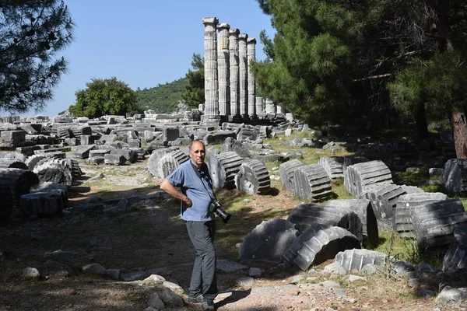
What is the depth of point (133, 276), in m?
5.824
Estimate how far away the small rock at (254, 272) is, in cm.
596.5
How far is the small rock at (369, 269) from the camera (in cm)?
522.3
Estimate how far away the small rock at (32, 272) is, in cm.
505.9
